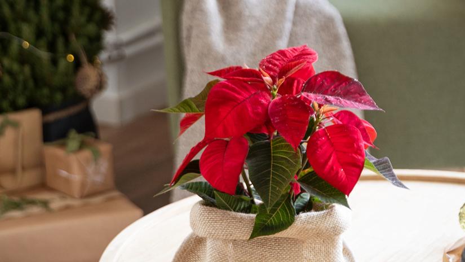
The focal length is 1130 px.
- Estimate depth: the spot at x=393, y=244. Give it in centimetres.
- 130.4 centimetres.
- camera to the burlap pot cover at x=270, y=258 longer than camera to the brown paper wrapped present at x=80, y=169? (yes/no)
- no
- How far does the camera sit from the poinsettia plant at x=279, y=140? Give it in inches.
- 43.2 inches from the camera.
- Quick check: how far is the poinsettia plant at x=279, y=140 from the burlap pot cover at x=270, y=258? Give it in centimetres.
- Straight line: 13.0 centimetres.
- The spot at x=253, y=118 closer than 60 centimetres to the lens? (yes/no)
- no
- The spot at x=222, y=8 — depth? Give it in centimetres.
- Approximately 194.9 centimetres.
